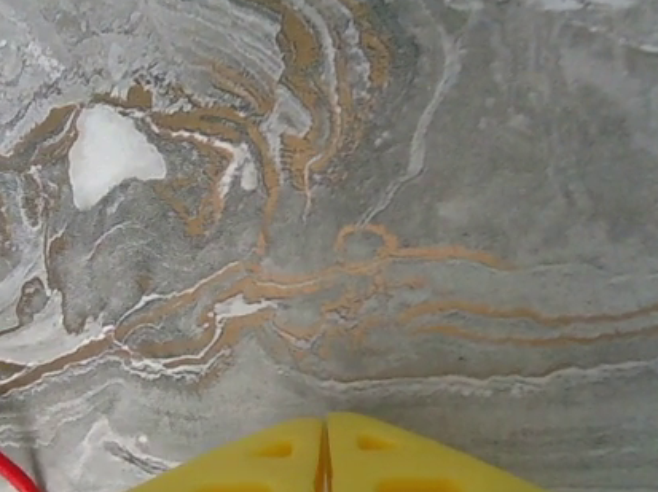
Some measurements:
1. Which sits closer to the camera, pixel (222, 413) or pixel (636, 3), in this frame?
It looks like pixel (636, 3) is nearer.
2. How far back from the lens is pixel (292, 67)?
Looks like 9.7 centimeters.
3. What is the depth value of pixel (142, 261)?
It's roughly 11.0 centimeters from the lens.
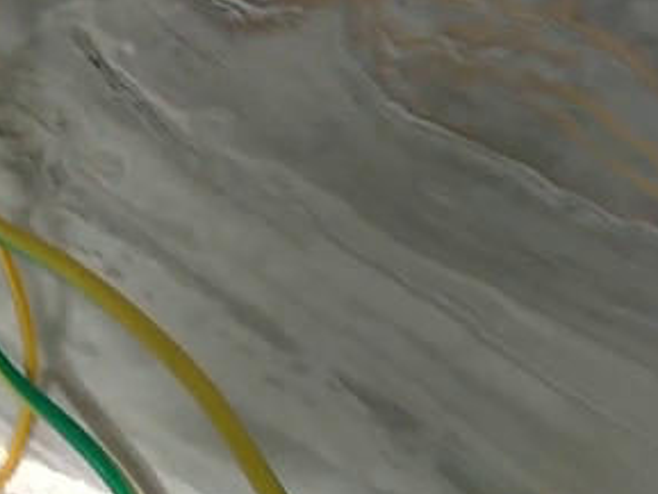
4. How far back from the lens is pixel (527, 383)?
Looks like 12.2 centimeters.
5. What is the depth value of pixel (365, 176)?
It's roughly 12.2 centimeters from the lens.
